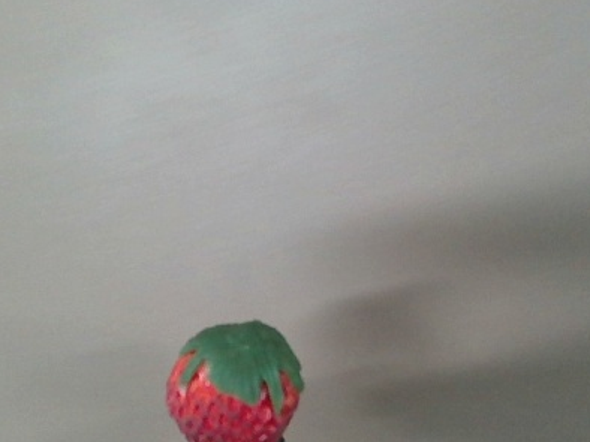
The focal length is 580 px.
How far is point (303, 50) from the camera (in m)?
0.209
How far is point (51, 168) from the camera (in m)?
0.238
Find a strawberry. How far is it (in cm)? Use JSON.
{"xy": [234, 387], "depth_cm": 12.5}
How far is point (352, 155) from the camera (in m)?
0.211
